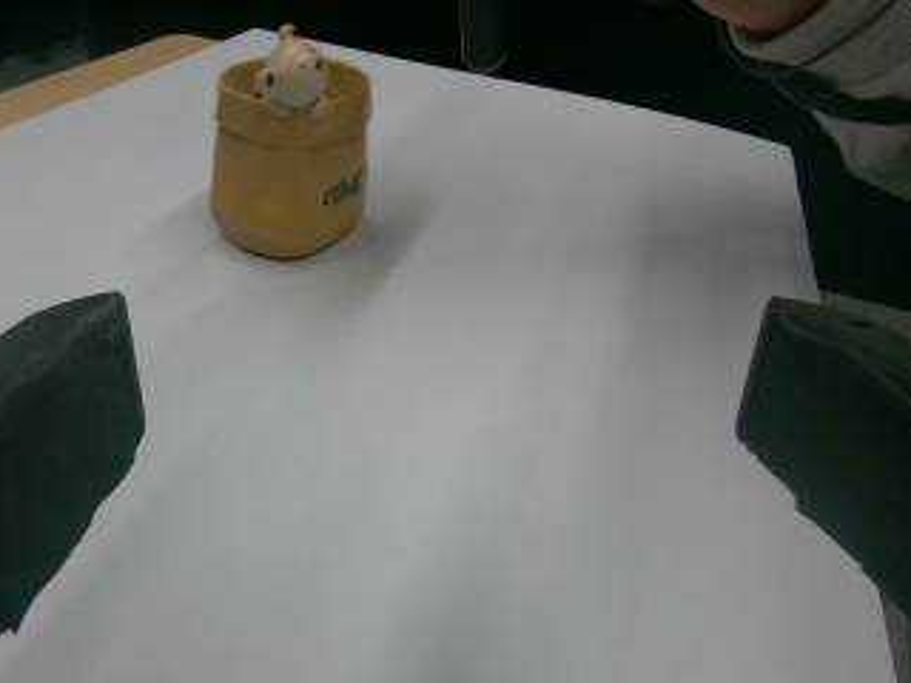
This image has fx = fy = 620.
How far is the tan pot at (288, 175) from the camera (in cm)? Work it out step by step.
Actual size ≈ 7.4 cm
Edges: (216, 155), (366, 162)
Apparent size = sqrt((366 - 216)^2 + (162 - 155)^2) = 150 px
Distance = focal length * actual size / apparent size = 620 * 7.4 / 150 = 30.6 cm
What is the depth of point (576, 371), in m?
0.273
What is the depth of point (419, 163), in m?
0.425
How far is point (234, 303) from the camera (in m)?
0.288
